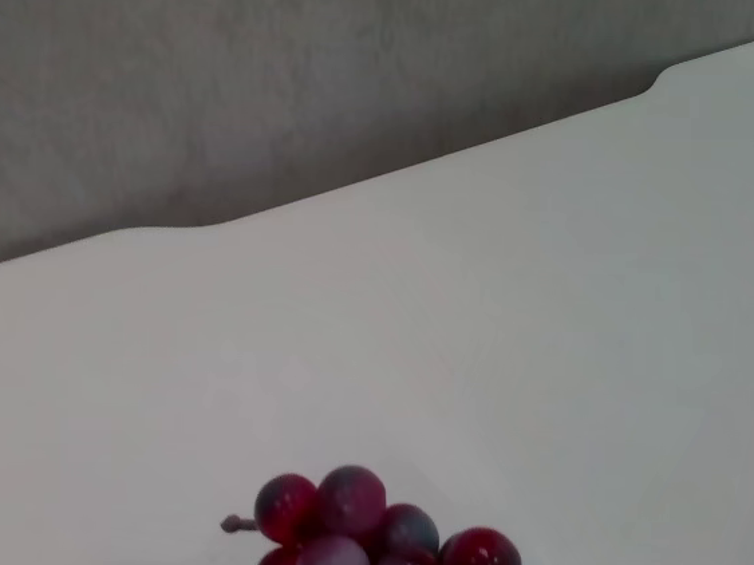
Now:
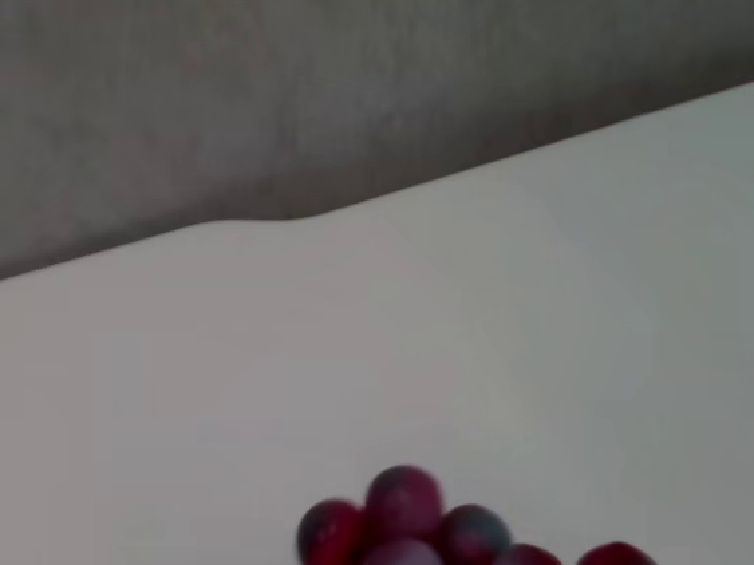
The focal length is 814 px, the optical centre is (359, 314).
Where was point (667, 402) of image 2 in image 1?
[530, 380]
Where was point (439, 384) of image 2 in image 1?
[337, 371]
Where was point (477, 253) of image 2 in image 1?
[370, 256]
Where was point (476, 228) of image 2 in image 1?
[369, 233]
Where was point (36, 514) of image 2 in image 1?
out of view
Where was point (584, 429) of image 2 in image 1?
[461, 404]
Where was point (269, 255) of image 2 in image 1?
[181, 258]
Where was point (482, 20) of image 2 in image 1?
[372, 48]
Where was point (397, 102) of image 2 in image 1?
[296, 119]
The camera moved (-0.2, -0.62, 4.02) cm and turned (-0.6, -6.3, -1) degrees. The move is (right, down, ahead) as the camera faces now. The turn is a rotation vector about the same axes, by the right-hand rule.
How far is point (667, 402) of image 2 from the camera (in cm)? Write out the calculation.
In image 1: (530, 380)
Lens distortion: small
Corrected for the turn = (530, 380) rotated by (0.6, 6.3, 1) degrees = (625, 377)
Shift in x = 625 - 667 = -42 px
Pixels from centre = 625 - 359 = 266 px
Depth = (focal length * move right - pixels from centre * move ahead) / shift = (814 * (-0.2) - 266 * 4.02) / (-42) = (-162.8 - 1069.32) / (-42) = -1232.12 / (-42) = 29.3 cm
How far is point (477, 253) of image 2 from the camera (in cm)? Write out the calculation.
In image 1: (370, 256)
Lens distortion: small
Corrected for the turn = (370, 256) rotated by (0.6, 6.3, 1) degrees = (461, 248)
Shift in x = 461 - 477 = -16 px
Pixels from centre = 461 - 359 = 102 px
Depth = (focal length * move right - pixels from centre * move ahead) / shift = (814 * (-0.2) - 102 * 4.02) / (-16) = (-162.8 - 410.04) / (-16) = -572.84 / (-16) = 35.8 cm
